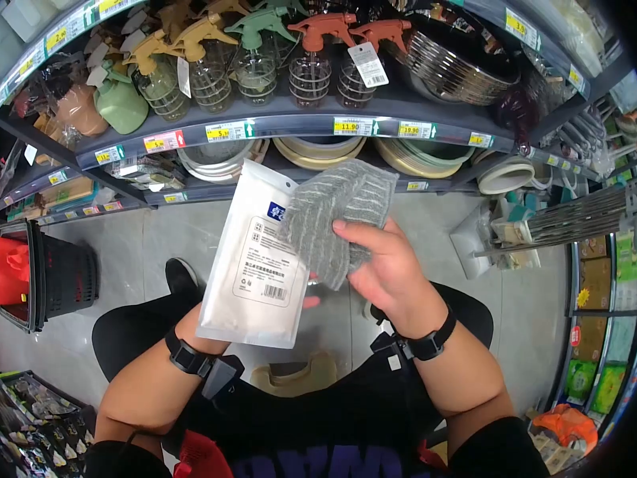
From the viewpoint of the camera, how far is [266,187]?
0.948ft

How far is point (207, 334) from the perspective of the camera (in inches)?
8.95

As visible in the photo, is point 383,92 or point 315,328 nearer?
point 383,92

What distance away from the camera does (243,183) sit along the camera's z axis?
26.5 centimetres

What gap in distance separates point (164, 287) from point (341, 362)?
0.747 m

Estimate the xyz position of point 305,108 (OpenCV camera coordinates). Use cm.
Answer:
(-2.0, -24.8, 41.8)

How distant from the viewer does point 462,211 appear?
0.985 m

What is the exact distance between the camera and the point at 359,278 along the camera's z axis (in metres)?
0.281

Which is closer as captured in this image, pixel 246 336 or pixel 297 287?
pixel 246 336

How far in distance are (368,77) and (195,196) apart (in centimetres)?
67.0

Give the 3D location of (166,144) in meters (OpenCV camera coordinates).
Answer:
(-0.305, -0.190, 0.398)

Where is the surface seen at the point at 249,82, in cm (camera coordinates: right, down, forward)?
(-13.0, -30.9, 39.6)

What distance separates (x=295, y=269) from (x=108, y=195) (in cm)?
79.4

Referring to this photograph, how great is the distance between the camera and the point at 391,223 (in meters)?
0.279

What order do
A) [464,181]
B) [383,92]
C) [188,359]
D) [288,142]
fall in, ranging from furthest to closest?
[464,181], [288,142], [383,92], [188,359]

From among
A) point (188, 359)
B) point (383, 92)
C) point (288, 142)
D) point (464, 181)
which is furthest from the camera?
point (464, 181)

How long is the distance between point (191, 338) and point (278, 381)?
0.530 meters

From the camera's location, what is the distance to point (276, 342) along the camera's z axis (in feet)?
0.937

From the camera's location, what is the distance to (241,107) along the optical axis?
0.406 metres

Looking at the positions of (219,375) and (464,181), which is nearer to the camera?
(219,375)

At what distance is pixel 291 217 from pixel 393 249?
0.356 ft

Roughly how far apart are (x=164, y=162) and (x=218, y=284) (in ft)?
1.819

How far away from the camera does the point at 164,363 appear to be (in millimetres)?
232
